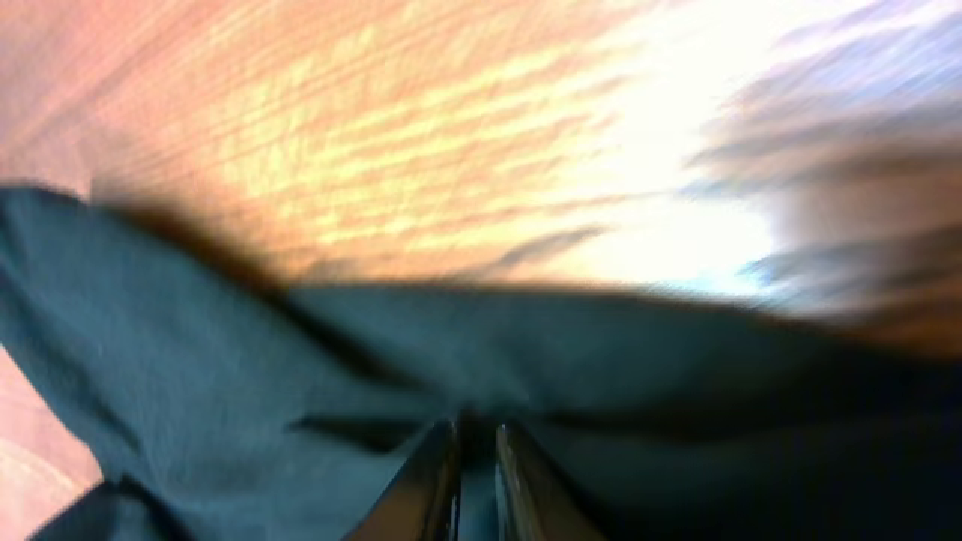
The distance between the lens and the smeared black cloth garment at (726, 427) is 8.6 centimeters.
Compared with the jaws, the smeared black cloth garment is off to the right.
